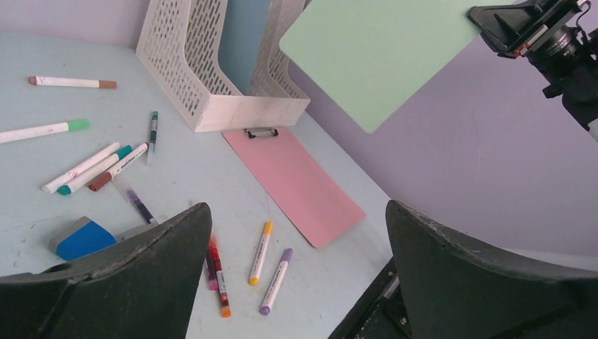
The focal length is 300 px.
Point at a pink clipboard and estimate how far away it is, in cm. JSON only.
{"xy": [320, 210], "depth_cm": 63.3}
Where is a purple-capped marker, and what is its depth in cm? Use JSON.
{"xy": [277, 280], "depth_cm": 44.0}
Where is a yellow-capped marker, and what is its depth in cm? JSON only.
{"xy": [260, 256], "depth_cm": 45.6}
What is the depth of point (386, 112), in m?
0.49
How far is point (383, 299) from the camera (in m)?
0.54
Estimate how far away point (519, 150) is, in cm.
70.8
